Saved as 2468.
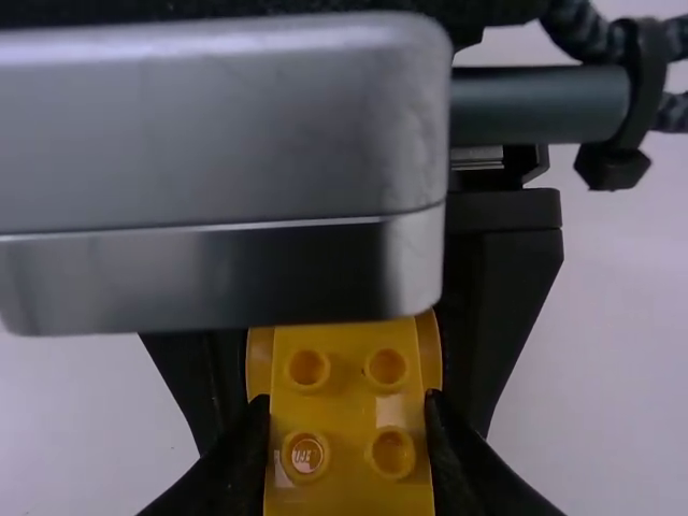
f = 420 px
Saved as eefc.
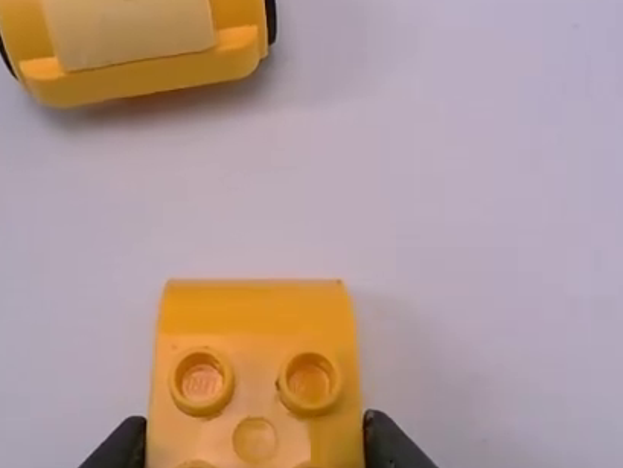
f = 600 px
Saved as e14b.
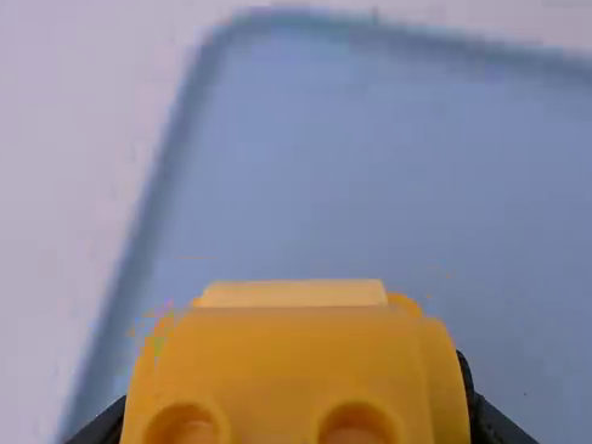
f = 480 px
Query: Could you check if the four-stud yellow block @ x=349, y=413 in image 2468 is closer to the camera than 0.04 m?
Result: no
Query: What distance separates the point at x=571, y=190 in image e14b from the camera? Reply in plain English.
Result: The camera is separated from the point at x=571, y=190 in image e14b by 0.172 m.
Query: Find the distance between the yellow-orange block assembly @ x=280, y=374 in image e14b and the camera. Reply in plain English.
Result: Looking through the camera, the yellow-orange block assembly @ x=280, y=374 in image e14b is about 0.065 m away.
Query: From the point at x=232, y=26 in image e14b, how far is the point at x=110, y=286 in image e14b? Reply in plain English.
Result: The point at x=232, y=26 in image e14b and the point at x=110, y=286 in image e14b are 0.119 m apart.
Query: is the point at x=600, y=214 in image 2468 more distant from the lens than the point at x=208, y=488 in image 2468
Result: yes
